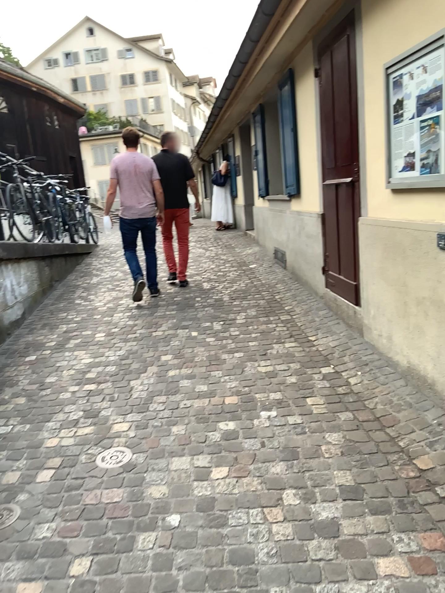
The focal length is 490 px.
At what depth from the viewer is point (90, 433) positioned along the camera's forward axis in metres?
2.85

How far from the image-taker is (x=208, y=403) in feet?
10.2

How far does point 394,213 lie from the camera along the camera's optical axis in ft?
9.80

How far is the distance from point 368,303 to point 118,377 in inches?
74.5

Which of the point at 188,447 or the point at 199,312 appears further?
the point at 199,312

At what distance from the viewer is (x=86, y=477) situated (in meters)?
2.44

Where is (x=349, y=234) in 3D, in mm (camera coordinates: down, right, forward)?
(-464, 965, 3768)

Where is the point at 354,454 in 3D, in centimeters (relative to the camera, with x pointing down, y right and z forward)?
(79, 65, 245)

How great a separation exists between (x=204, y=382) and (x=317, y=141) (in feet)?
8.31

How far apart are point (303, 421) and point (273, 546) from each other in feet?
3.12

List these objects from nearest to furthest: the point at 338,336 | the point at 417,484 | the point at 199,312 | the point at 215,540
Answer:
the point at 215,540 → the point at 417,484 → the point at 338,336 → the point at 199,312

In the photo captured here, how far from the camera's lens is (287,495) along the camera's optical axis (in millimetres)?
2197

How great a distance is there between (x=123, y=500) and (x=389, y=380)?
1791 millimetres

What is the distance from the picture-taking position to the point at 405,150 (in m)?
2.76

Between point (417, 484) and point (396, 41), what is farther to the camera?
point (396, 41)

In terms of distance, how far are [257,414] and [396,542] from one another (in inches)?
44.9

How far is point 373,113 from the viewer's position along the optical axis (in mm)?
3170

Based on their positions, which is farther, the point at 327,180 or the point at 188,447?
the point at 327,180

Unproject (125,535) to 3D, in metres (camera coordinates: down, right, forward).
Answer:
(0.99, -0.40, 2.04)

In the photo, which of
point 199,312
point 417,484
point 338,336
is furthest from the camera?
point 199,312

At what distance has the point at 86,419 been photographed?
3008mm

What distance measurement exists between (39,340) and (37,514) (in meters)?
2.50

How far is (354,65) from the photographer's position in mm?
3389
